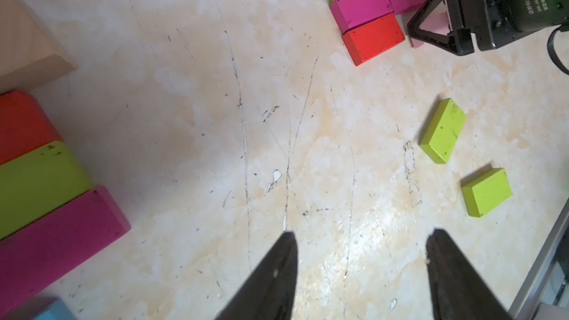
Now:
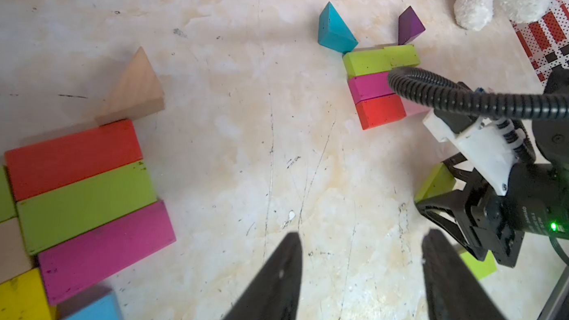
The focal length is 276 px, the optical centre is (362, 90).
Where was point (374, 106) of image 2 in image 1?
[365, 34]
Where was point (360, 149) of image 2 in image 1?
[352, 86]
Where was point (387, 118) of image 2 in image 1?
[383, 45]
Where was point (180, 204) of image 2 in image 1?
[127, 186]
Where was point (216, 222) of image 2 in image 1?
[180, 198]
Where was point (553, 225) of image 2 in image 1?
moved
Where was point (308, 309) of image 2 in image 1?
[310, 270]
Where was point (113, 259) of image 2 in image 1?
[40, 271]
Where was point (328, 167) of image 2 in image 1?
[316, 114]
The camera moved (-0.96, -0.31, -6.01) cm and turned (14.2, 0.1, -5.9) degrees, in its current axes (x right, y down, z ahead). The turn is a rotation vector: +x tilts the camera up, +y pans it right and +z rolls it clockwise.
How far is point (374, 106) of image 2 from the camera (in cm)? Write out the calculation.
Same point in image 1: (365, 34)
Lens distortion: small
Corrected for the turn = (365, 34) rotated by (-14.2, -0.1, 5.9) degrees = (367, 104)
Shift in x = 367 − 374 = -7 px, too small to triangulate
Depth ≈ 32.2 cm
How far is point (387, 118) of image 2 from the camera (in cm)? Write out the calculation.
Same point in image 1: (383, 45)
Lens distortion: small
Corrected for the turn = (383, 45) rotated by (-14.2, -0.1, 5.9) degrees = (383, 116)
Shift in x = 383 − 387 = -4 px, too small to triangulate
Depth ≈ 32.7 cm
